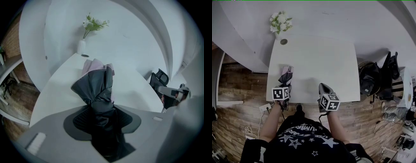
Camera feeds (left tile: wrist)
> Could you work out the distance between the folded umbrella seen at (97, 84) and point (131, 49) in centimetres?
59.1
> Point (132, 82) vs the folded umbrella seen at (97, 84): is the first one nearer the camera? (Y/N)
N
> How far is point (121, 103) located from point (132, 82) in centimetres?
20.0
> Distance from camera to point (131, 49): does it exceed 80cm? (Y/N)
N
> Distance of point (75, 93) from the lens in centimetres?
12.2
